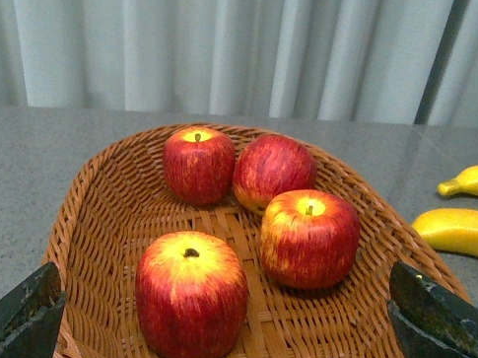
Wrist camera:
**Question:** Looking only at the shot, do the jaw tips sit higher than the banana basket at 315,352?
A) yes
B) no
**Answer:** A)

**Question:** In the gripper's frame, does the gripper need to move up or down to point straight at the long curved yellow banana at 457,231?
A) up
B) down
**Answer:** B)

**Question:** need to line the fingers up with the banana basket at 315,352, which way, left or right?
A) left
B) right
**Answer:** B)

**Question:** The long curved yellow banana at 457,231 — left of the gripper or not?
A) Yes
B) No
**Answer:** B)

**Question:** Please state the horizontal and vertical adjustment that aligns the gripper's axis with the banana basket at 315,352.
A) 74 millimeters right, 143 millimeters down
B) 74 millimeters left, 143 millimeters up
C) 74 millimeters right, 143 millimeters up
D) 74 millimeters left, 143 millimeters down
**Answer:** A)

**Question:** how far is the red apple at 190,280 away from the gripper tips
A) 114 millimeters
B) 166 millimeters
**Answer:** A)

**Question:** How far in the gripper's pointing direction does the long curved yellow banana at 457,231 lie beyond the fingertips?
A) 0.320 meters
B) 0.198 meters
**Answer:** B)

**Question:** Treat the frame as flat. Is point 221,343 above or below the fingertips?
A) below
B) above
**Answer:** A)

